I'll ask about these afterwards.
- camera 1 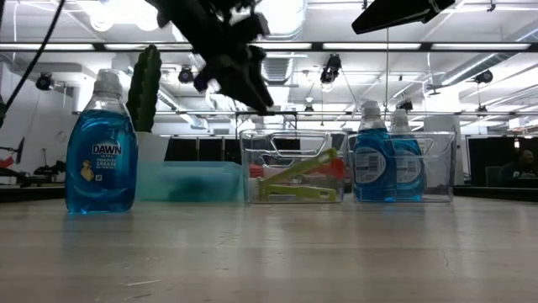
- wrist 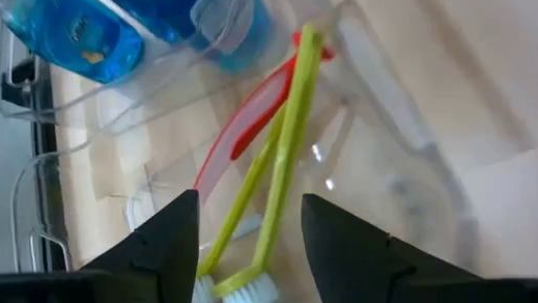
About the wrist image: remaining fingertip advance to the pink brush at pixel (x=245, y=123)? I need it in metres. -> The along-axis distance from the fingertips to the pink brush at pixel (x=245, y=123) works out to 0.117m.
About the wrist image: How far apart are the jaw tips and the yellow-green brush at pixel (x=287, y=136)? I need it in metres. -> The distance from the fingertips to the yellow-green brush at pixel (x=287, y=136) is 0.100m.
